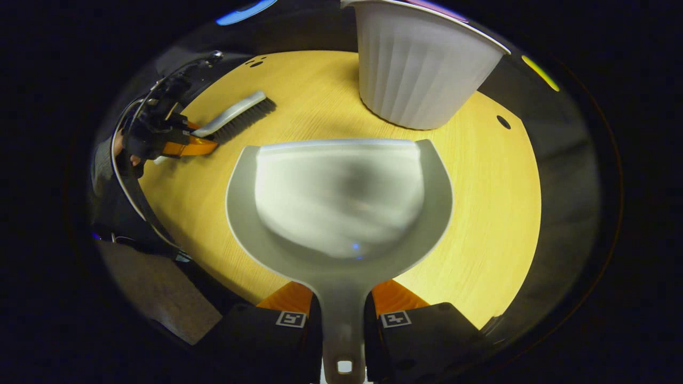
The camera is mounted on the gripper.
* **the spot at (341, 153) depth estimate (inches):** 7
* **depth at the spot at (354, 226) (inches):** 7
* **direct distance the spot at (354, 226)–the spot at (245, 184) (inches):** 5
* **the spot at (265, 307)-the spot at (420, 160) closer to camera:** spot at (265, 307)
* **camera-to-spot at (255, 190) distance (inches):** 7
